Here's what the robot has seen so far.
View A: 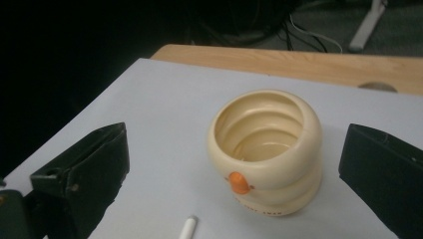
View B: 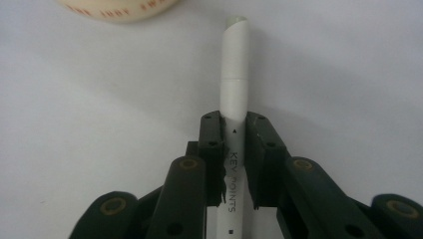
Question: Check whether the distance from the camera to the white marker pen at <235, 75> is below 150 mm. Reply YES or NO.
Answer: YES

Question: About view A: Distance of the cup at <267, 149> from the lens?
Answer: Approximately 239 mm

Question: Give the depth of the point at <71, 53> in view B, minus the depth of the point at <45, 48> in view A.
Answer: -766 mm

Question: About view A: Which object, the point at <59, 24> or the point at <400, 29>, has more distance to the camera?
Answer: The point at <400, 29>

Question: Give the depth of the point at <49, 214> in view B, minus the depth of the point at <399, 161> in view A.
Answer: 68 mm

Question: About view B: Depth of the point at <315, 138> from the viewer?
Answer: Approximately 125 mm

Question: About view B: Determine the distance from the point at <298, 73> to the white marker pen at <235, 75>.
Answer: Approximately 59 mm

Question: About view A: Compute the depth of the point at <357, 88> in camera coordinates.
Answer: Approximately 301 mm

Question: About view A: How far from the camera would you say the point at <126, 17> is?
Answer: Approximately 1152 mm

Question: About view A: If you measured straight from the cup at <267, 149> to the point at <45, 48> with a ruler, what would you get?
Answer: Approximately 1053 mm

